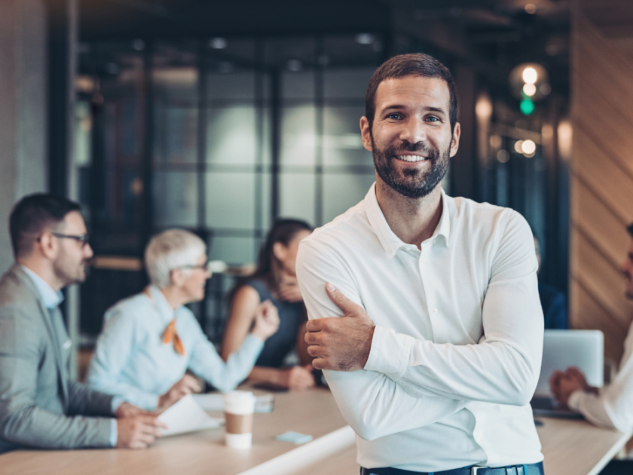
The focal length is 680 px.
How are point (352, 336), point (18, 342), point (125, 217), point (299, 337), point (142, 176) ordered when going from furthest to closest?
point (125, 217)
point (142, 176)
point (299, 337)
point (18, 342)
point (352, 336)

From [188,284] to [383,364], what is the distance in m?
1.82

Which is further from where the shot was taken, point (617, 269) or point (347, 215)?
point (617, 269)

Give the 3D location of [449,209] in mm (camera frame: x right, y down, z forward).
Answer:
(293, -62, 1506)

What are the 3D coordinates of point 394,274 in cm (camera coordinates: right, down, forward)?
(16, 8, 143)

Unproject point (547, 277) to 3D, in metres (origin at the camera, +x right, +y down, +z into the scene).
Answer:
(3.38, 0.58, 10.03)

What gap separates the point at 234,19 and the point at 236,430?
4.80 m

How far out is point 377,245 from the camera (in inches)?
57.4

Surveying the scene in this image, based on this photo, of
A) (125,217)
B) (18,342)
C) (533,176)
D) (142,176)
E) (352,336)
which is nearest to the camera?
(352,336)

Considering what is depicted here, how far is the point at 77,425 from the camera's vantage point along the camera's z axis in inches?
82.1

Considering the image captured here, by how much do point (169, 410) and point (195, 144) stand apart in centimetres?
590

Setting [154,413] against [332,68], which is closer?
[154,413]

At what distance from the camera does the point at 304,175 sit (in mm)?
6964

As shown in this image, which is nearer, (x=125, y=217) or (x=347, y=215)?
(x=347, y=215)

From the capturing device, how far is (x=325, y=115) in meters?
7.13

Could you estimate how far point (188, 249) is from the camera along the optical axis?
9.97 ft

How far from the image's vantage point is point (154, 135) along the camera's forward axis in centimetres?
764

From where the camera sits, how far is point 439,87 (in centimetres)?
142

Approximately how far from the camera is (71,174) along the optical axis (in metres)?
4.53

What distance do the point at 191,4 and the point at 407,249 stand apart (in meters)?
5.39

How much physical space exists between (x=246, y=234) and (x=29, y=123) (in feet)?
10.8

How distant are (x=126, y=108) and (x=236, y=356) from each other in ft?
21.8

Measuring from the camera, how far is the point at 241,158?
7.31 metres
